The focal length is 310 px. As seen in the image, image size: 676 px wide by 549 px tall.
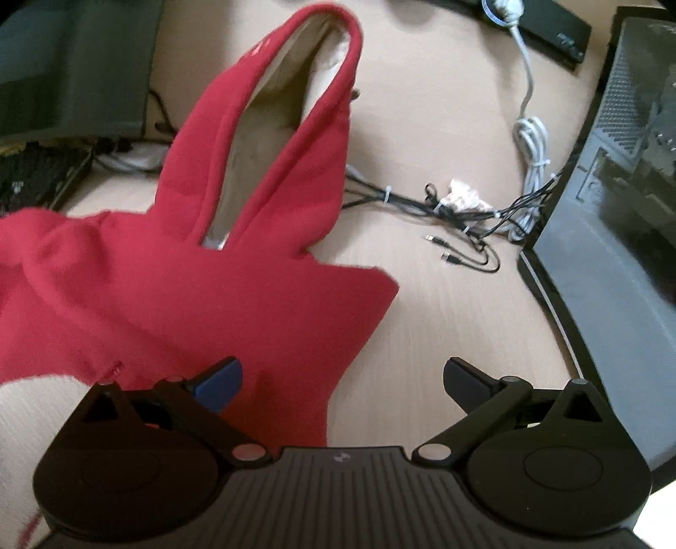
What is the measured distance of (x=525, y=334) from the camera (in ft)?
0.942

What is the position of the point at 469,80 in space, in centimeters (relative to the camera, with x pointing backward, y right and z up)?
(-29.8, 16.0, 25.5)

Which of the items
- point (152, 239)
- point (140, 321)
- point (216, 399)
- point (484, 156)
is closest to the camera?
point (216, 399)

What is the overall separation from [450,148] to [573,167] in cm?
16.2

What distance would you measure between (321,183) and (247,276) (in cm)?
10.9

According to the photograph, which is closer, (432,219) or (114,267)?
(114,267)

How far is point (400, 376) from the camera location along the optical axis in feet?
0.731

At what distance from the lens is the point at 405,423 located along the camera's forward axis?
19.5 centimetres

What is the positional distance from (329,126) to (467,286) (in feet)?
0.710

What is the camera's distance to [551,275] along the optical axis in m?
0.293

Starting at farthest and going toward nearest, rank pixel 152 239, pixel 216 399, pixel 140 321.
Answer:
1. pixel 152 239
2. pixel 140 321
3. pixel 216 399

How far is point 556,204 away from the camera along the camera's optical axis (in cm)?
29.8

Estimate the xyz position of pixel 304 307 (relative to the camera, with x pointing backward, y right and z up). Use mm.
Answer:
(-220, -24, -13)

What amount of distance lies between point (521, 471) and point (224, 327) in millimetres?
192

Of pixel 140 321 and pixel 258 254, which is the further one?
pixel 258 254

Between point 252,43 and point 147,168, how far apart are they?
0.739ft

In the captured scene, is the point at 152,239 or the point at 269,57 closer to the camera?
the point at 269,57

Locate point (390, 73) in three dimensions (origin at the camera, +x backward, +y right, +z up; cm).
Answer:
(-31.2, 6.2, 26.1)

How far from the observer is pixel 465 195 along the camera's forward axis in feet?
1.255

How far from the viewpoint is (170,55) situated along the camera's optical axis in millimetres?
304

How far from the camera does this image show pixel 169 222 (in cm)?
24.7

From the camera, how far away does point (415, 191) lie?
1.325ft

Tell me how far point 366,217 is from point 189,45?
1.155ft
